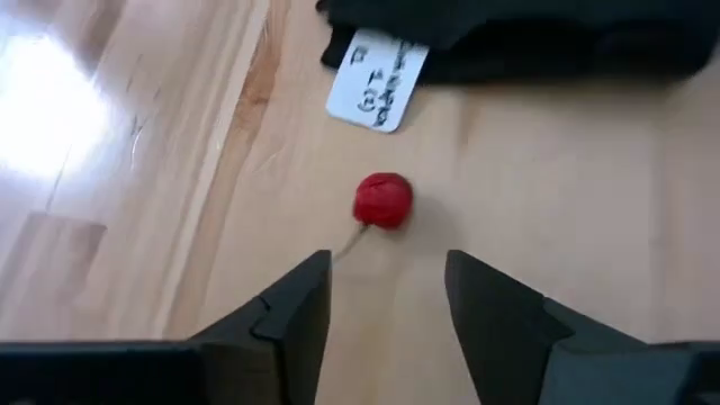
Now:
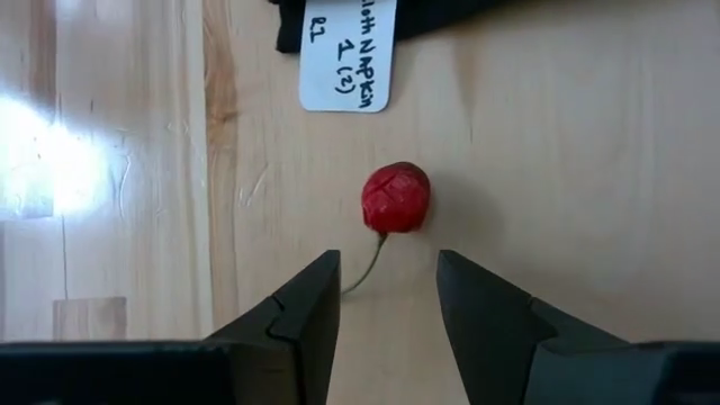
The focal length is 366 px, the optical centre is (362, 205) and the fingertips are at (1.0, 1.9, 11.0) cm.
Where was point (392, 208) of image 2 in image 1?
[379, 204]
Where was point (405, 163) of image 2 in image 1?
[398, 175]
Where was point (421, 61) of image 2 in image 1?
[433, 104]
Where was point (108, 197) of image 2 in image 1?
[125, 136]
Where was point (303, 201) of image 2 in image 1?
[303, 184]
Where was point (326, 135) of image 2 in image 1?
[339, 138]
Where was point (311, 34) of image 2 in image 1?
[351, 58]
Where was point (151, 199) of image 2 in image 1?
[165, 147]
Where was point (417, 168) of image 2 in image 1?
[407, 180]
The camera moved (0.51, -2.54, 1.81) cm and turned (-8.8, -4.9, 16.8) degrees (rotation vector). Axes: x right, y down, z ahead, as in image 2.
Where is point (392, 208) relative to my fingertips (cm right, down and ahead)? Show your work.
Same point in image 1: (379, 204)
Lens distortion: small
Corrected for the turn = (379, 204) rotated by (8.8, 4.9, -16.8) degrees = (401, 138)
Disparity in y = 138 - 208 = -70 px
Pixels from centre = 138 - 205 = -67 px
Depth = (focal length * move down - pixels from centre * move ahead) / disparity = (366 * (-2.54) - (-67) * 1.81) / (-70) = (-929.64 - (-121.27)) / (-70) = -808.37 / (-70) = 11.5 cm
Right of the camera = (x - centre x) * depth / focal length = (392 - 362) * 11.5 / 366 = 0.9 cm
Down from the camera = (y - centre y) * depth / focal length = (208 - 205) * 11.5 / 366 = 0.1 cm
From the fingertips = (right, down, depth) - fingertips = (0.9, 0.1, 11.5) - (1.0, 1.9, 11.0) = (-0.1, -1.8, 0.5) cm
If I closed now, would that point be between the fingertips? maybe
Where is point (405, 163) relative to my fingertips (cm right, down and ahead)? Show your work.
Same point in image 1: (398, 175)
Lens distortion: small
Corrected for the turn = (398, 175) rotated by (8.8, 4.9, -16.8) degrees = (412, 103)
Disparity in y = 103 - 163 = -60 px
Pixels from centre = 103 - 205 = -102 px
Depth = (focal length * move down - pixels from centre * move ahead) / disparity = (366 * (-2.54) - (-102) * 1.81) / (-60) = (-929.64 - (-184.62)) / (-60) = -745.02 / (-60) = 12.4 cm
Right of the camera = (x - centre x) * depth / focal length = (405 - 362) * 12.4 / 366 = 1.5 cm
Down from the camera = (y - centre y) * depth / focal length = (163 - 205) * 12.4 / 366 = -1.4 cm
From the fingertips = (right, down, depth) - fingertips = (1.5, -1.4, 12.4) - (1.0, 1.9, 11.0) = (0.5, -3.3, 1.4) cm
If I closed now, would that point be between the fingertips? no
